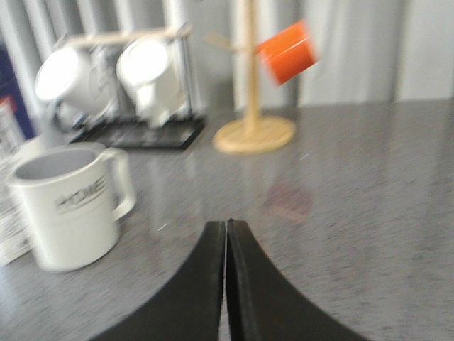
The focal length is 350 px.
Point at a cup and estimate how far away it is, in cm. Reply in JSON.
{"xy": [62, 191], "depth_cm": 31.5}
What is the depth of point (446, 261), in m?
0.302
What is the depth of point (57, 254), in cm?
33.5
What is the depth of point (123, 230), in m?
0.393
